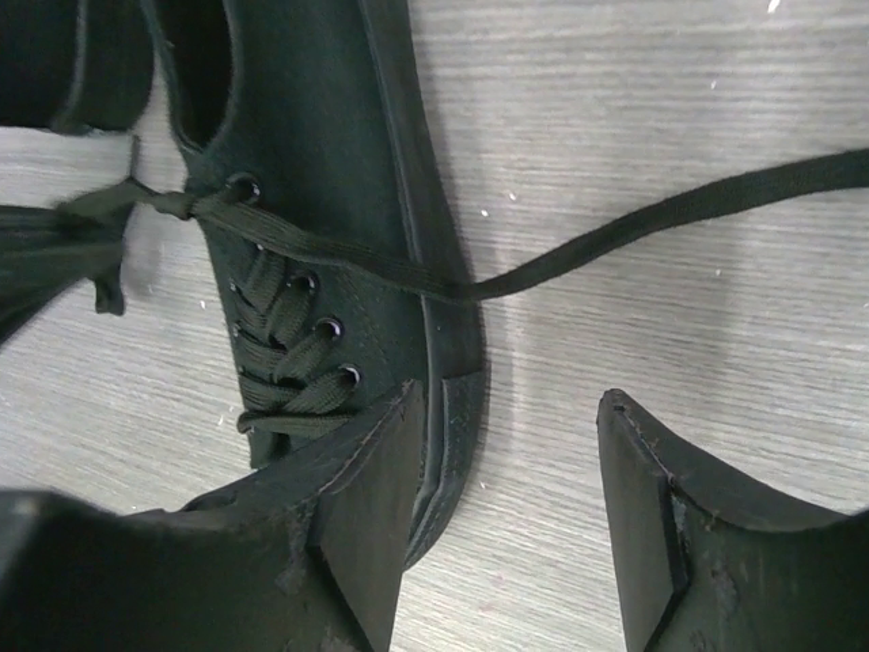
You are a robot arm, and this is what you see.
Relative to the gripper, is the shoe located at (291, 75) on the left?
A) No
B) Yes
B)

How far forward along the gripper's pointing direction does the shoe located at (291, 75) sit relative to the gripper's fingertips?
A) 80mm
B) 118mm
A)

